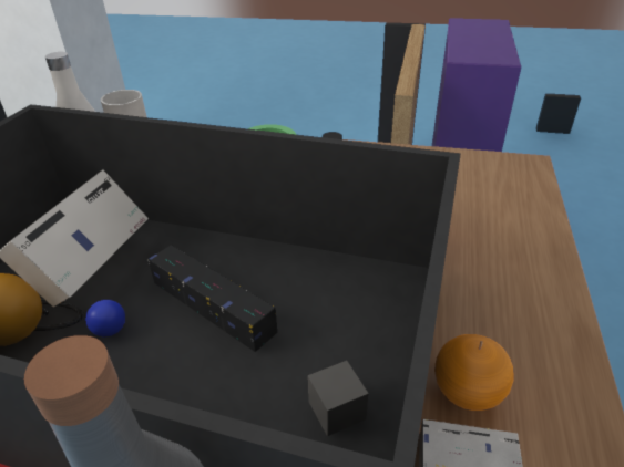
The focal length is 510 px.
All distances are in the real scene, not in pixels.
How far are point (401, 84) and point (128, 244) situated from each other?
977mm

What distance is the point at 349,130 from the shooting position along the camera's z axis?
287.2 cm

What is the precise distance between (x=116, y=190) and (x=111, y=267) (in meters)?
0.106

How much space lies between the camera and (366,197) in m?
0.645

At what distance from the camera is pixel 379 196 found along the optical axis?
63.8 centimetres

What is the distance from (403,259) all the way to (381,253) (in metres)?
0.030

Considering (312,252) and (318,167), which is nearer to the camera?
(318,167)

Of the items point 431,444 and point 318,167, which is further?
point 318,167

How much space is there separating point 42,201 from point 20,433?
0.446 meters

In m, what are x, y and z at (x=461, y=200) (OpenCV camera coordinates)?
(0.237, -0.052, 0.814)

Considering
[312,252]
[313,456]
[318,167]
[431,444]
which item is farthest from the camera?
[312,252]

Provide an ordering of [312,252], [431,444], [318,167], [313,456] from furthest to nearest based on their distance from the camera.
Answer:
[312,252] → [318,167] → [431,444] → [313,456]

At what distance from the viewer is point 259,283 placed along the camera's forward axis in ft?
2.178

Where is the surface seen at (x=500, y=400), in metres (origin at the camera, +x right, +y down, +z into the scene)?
(0.178, 0.158, 0.484)

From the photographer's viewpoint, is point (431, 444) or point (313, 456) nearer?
point (313, 456)

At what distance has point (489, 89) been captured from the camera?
1.618 m

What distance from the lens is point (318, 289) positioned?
2.144 feet

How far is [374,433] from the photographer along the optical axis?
1.612ft

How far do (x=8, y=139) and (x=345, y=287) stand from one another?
1.631 feet

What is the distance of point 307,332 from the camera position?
1.954ft

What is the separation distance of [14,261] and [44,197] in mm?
237

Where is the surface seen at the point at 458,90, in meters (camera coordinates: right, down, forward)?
(0.465, -0.456, 1.640)

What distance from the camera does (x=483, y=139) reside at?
172.0 centimetres
